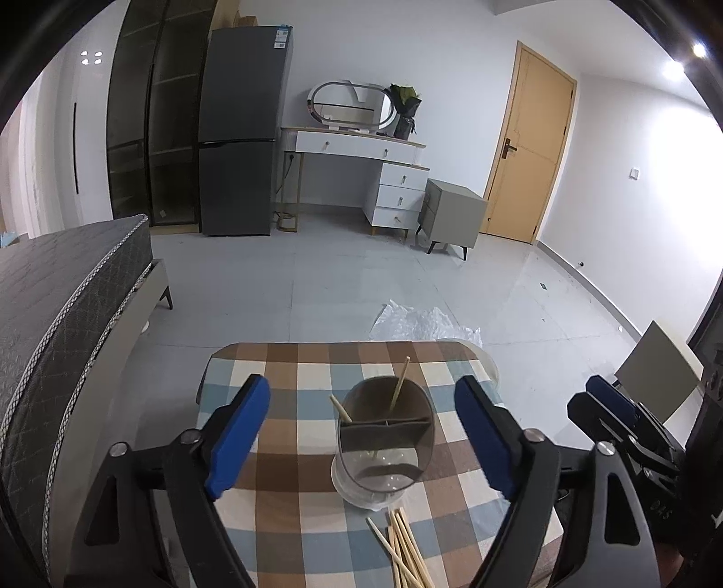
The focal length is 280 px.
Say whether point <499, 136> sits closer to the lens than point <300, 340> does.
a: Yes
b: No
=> b
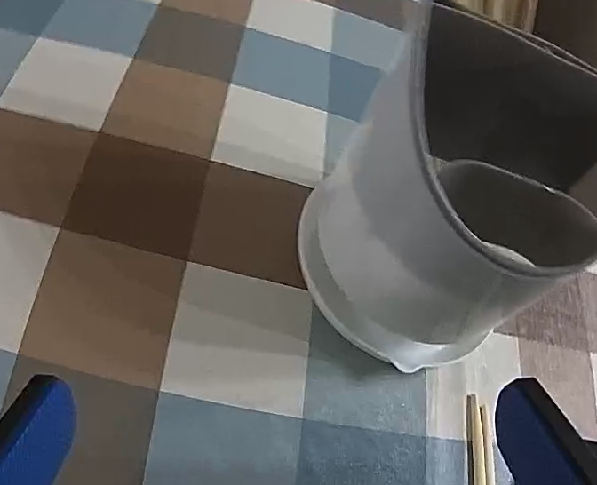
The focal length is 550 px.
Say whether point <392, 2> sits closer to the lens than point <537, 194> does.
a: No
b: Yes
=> a
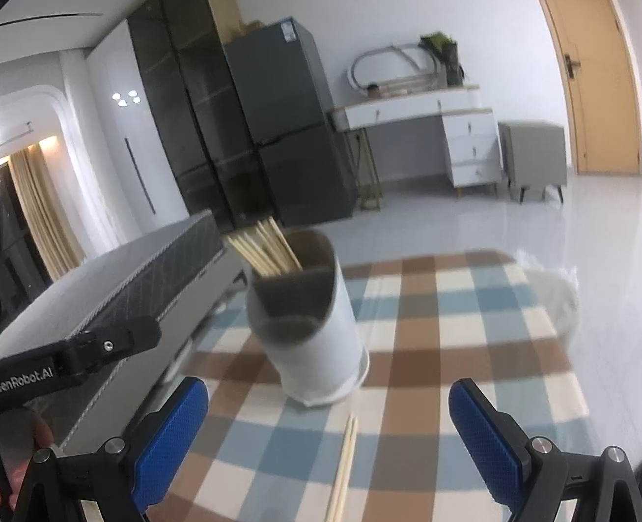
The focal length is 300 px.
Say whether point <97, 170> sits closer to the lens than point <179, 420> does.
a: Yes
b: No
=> b
